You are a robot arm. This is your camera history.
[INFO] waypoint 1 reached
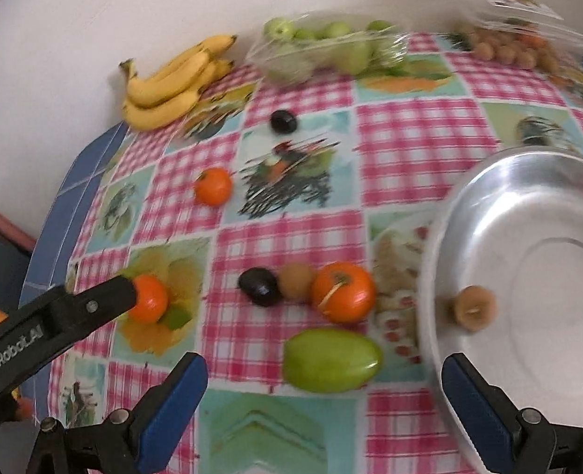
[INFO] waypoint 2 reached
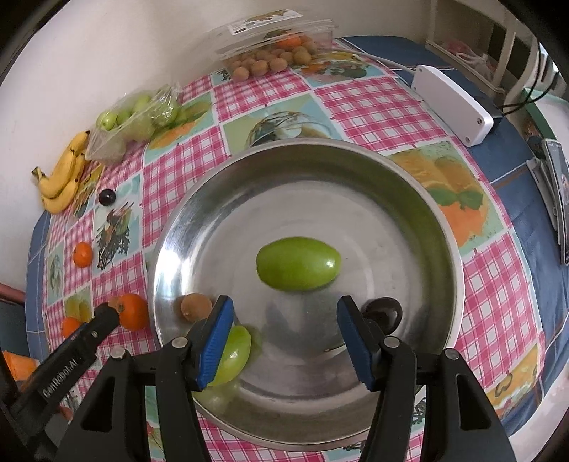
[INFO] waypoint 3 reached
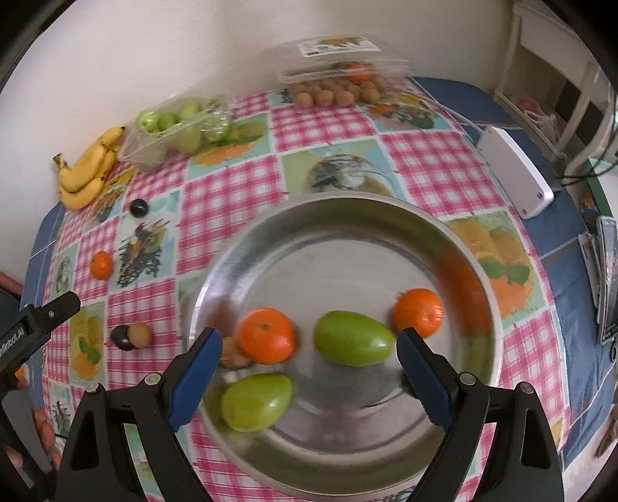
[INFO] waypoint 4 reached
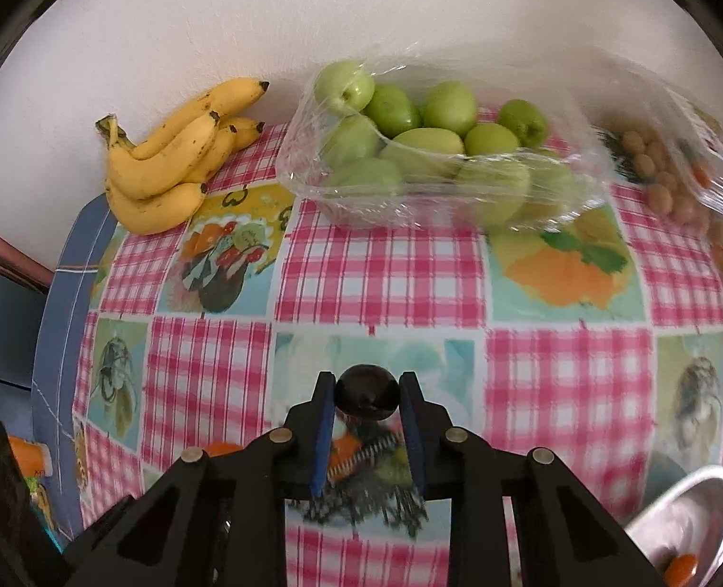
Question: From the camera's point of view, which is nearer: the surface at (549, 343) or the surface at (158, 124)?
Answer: the surface at (549, 343)

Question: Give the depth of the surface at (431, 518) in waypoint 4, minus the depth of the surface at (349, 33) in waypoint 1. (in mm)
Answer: -189 mm

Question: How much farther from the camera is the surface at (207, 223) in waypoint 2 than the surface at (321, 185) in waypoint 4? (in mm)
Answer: 48 mm

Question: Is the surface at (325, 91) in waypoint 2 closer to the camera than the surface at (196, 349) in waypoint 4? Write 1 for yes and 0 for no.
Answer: 0

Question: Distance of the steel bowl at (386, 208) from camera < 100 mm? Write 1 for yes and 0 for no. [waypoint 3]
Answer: 0

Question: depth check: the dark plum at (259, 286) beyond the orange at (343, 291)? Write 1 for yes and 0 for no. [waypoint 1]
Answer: 1

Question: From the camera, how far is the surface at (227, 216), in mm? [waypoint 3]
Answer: approximately 232 mm

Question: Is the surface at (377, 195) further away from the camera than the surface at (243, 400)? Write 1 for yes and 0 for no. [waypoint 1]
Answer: 1

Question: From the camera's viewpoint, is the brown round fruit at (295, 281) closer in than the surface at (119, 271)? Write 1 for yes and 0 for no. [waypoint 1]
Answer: 1

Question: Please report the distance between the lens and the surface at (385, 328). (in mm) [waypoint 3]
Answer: approximately 148 mm

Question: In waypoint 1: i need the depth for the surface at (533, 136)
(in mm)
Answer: approximately 182 mm

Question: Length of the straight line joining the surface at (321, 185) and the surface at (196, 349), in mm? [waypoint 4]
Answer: approximately 143 mm

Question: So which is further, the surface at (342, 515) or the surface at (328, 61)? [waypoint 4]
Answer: the surface at (328, 61)

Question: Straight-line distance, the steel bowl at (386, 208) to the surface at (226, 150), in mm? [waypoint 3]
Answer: approximately 222 mm

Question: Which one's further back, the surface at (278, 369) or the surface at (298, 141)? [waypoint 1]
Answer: the surface at (298, 141)

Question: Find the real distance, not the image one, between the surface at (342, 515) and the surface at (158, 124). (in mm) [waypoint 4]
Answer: approximately 397 mm

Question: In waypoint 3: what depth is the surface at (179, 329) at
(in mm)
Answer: approximately 193 mm

